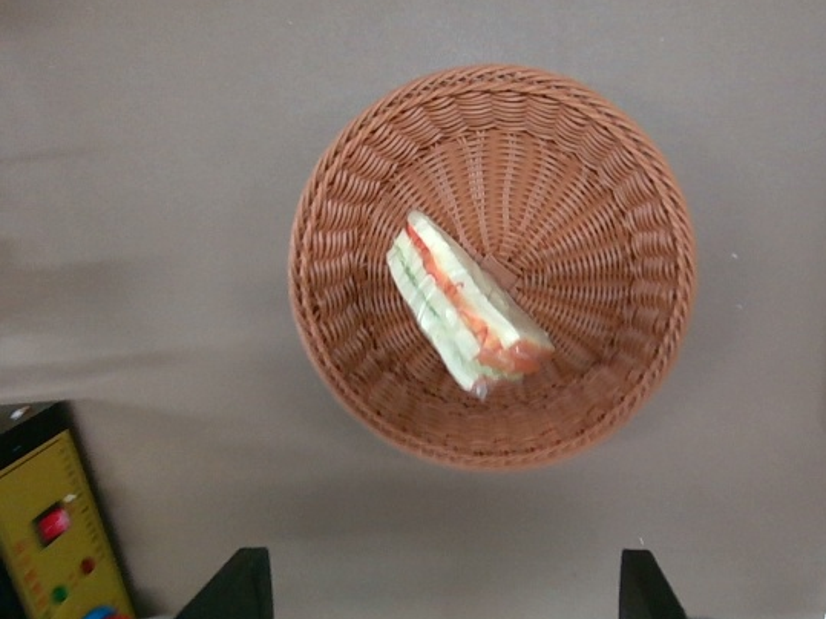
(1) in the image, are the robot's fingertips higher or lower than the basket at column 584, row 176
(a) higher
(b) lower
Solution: b
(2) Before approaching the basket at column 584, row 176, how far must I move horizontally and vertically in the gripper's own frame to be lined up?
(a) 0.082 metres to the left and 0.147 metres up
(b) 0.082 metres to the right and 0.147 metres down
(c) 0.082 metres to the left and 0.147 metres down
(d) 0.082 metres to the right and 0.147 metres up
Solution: d
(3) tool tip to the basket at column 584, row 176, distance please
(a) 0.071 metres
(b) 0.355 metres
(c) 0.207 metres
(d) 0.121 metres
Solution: b
